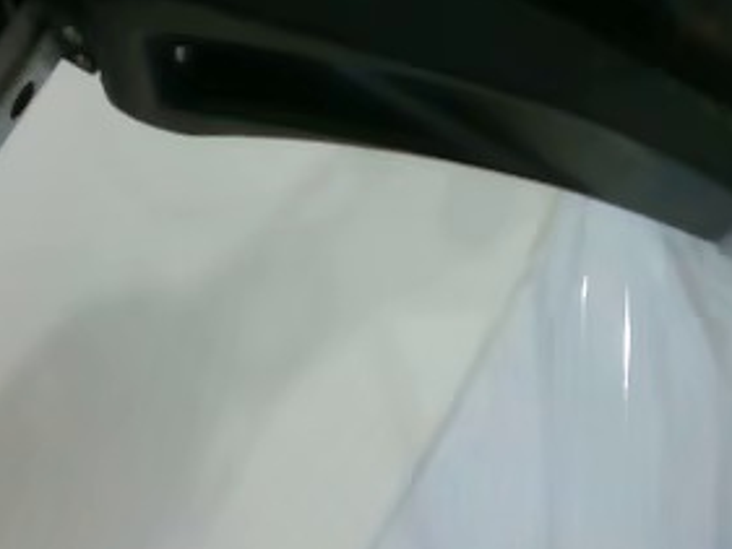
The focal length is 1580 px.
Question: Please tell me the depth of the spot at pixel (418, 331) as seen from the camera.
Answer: 417 millimetres from the camera.

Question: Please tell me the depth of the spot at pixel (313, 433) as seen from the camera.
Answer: 433 millimetres from the camera.

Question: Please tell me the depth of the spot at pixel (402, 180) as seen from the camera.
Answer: 439 millimetres from the camera.

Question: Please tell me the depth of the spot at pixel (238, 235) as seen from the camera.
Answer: 483 millimetres from the camera.

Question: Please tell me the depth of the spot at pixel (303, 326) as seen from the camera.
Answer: 450 millimetres from the camera.

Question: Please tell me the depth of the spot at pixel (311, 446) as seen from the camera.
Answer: 433 millimetres from the camera.

